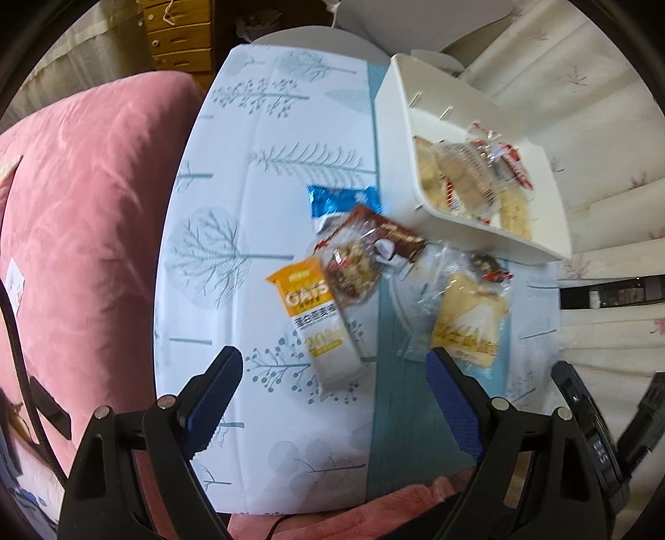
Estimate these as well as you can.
Which of these two is further from the camera: the white plastic box at [491, 233], the flat yellow cake at [470, 328]? flat yellow cake
Let me know how far beyond the spot at pixel [450, 463] the spot at pixel [525, 394] sits along the viewing direction. (Unit: inches) 2.1
How far does the shiny blue packet at [337, 200] sit from the white plastic box at [491, 233], in inches? 6.1
Distance of the shiny blue packet at [337, 200] from the lens, in inches? 9.4
Compute the depth of the spot at pixel [299, 428] in camera coordinates. (Unit: inches) 8.6
How far does the spot at pixel [302, 165] lie from the point of view of this shot, in inches? 10.1
